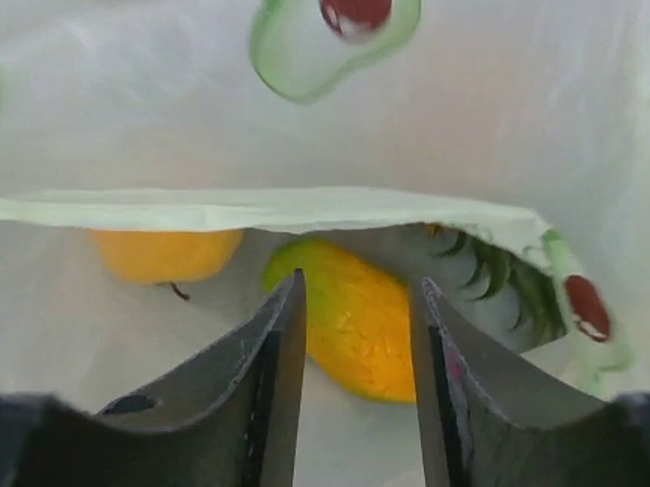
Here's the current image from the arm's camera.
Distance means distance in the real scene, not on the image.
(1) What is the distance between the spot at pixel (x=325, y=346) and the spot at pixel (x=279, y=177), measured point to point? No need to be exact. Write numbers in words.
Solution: eleven centimetres
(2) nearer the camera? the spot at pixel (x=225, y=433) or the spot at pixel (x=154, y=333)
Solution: the spot at pixel (x=225, y=433)
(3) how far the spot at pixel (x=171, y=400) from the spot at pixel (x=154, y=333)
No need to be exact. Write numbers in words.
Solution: twenty-seven centimetres
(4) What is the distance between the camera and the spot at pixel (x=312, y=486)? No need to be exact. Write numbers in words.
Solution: thirty-three centimetres
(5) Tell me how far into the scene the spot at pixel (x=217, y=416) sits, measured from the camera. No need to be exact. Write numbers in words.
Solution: seven centimetres
